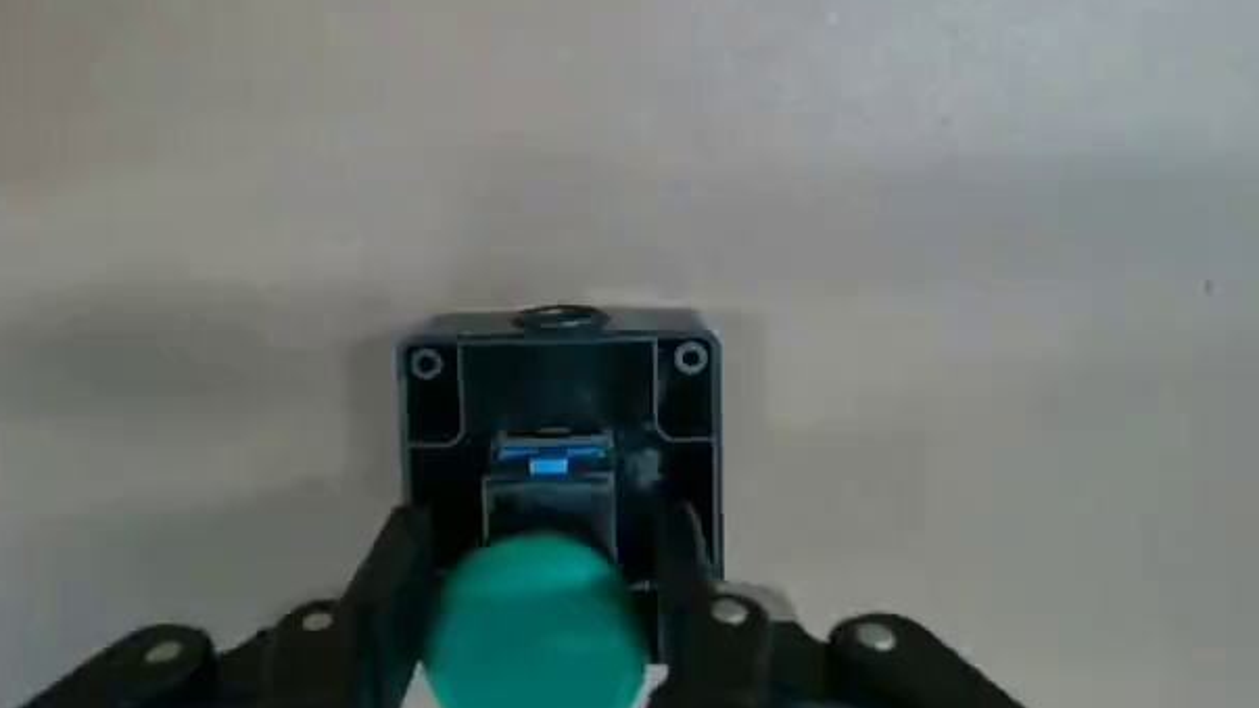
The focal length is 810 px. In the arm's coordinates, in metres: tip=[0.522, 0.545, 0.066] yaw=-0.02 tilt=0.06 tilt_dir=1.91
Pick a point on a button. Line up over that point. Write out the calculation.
Button: at (535, 642)
Where the gripper would land: (549, 533)
Error right in the image ≈ -0.001 m
Error up in the image ≈ -0.010 m
Image right, in the arm's axes = (cos(yaw), sin(yaw)) = (cos(-0.02), sin(-0.02)) = (1.000, -0.020)
Image up, in the arm's axes = (-sin(yaw), cos(yaw)) = (0.020, 1.000)
Move = error right · image right + error up · image up = -0.001 · (1.000, -0.020) + (-0.010) · (0.020, 1.000) = (-0.001, -0.010) m
New position = tip + move = (0.522, 0.545) + (-0.001, -0.010) = (0.521, 0.535) m
Length of the move = √((-0.001)² + (-0.010)²) = 0.010 m
Lined up before the move (within 0.02 m)? 0.010 < 0.02, so yes
